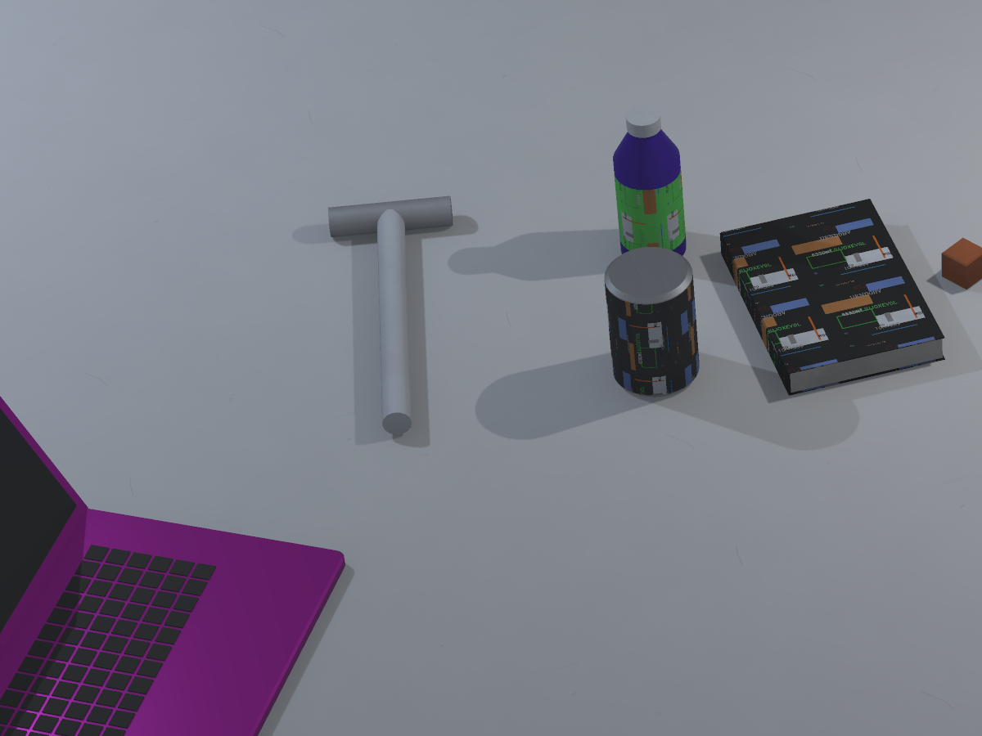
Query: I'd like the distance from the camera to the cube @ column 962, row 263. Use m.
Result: It's about 3.29 m away.
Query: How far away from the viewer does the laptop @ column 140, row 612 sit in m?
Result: Estimated at 3.07 m.
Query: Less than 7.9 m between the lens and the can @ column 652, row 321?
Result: yep
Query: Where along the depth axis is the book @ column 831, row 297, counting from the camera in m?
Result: I'd say 3.27 m.
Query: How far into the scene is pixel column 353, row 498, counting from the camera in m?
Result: It's 3.17 m away.
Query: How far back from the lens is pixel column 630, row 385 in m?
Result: About 3.23 m from the camera.
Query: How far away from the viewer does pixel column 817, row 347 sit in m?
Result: Maybe 3.22 m.
